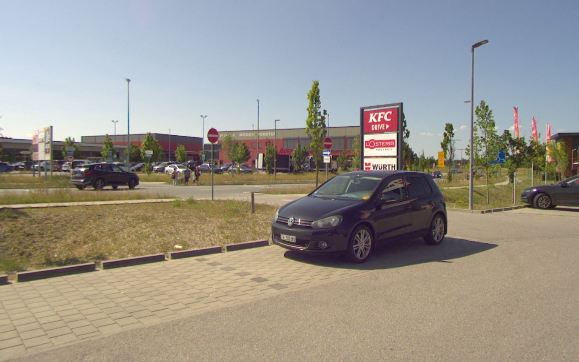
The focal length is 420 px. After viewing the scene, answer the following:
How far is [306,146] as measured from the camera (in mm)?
28127

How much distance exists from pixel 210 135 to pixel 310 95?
11926 mm

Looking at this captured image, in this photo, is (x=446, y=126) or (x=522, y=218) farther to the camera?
(x=446, y=126)

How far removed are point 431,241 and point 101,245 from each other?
25.0 ft

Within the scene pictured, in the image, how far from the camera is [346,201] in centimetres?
717

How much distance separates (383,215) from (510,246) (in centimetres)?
314

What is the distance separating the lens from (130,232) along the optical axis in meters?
10.7

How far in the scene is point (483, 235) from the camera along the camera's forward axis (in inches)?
385

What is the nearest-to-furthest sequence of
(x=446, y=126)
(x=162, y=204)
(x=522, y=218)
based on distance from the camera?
(x=522, y=218) → (x=162, y=204) → (x=446, y=126)

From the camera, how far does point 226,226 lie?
10686 millimetres

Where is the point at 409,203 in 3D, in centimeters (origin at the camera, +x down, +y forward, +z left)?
(39, 789, -222)

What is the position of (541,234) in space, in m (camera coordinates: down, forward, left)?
(1.20, 10.20, -5.96)

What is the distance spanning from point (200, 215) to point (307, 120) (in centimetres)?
1658

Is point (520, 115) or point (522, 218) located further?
point (520, 115)

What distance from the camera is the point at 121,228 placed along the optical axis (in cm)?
1138

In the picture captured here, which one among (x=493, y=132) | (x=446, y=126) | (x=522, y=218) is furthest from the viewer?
(x=446, y=126)

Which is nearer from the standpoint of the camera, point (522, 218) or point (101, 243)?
point (101, 243)

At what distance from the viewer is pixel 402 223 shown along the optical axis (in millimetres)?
7779

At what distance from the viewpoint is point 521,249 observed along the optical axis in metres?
8.21

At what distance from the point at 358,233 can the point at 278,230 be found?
56.4 inches

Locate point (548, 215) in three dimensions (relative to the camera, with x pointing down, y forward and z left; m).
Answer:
(1.10, 14.22, -8.54)

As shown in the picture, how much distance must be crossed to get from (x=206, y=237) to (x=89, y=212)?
575 cm

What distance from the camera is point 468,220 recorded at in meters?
12.6
